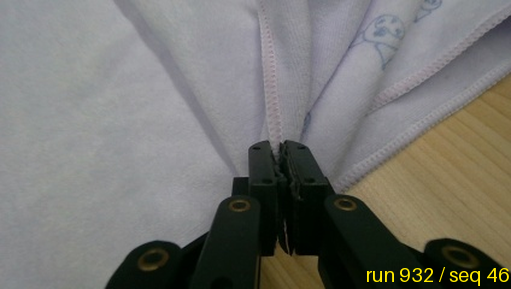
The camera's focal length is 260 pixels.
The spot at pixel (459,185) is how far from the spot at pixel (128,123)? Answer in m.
0.165 meters.
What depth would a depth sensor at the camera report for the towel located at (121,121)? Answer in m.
0.134 meters.
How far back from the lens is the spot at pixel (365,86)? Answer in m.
0.109 meters.
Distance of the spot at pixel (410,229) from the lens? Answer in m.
0.118 meters.
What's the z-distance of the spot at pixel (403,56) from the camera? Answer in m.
0.129 meters.
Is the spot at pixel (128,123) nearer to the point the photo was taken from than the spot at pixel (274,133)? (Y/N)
N.
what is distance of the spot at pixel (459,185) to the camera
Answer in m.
0.123 meters.
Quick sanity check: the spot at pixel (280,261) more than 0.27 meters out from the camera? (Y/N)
N.
